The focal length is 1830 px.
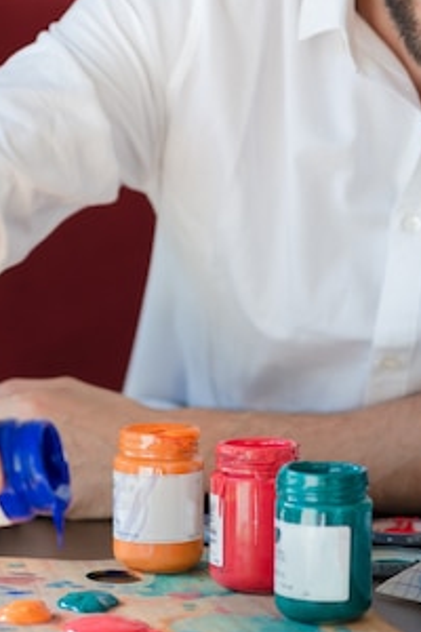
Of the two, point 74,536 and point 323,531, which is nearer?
point 323,531

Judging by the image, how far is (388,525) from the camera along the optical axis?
1352mm

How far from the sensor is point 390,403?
1.52 metres

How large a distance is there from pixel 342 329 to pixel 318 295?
0.04 m

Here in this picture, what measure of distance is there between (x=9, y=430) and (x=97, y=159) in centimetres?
61

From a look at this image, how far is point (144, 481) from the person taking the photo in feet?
3.77

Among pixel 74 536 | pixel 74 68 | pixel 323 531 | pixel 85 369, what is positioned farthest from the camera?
pixel 85 369

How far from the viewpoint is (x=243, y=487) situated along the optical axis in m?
1.14

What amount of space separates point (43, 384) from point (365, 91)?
0.44 meters

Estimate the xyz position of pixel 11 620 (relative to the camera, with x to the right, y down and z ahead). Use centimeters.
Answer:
(-11, 17, 105)

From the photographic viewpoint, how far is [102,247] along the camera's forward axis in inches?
85.7

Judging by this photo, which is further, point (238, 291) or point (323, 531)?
point (238, 291)

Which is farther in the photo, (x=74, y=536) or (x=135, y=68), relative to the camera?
(x=135, y=68)

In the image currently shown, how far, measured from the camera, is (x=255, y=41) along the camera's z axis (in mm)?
1695

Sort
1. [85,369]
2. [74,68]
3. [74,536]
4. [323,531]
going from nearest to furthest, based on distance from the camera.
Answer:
[323,531]
[74,536]
[74,68]
[85,369]

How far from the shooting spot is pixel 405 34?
5.20 ft

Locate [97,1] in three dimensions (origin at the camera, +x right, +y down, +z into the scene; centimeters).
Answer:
(-10, -29, 168)

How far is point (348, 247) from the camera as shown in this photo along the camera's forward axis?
1.68m

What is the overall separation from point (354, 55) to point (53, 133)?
0.98 ft

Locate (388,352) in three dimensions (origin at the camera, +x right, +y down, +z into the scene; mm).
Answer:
(159, 33, 1642)

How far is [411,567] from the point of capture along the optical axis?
1.19 m

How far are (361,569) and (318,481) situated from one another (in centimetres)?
6

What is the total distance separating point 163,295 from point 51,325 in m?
0.32
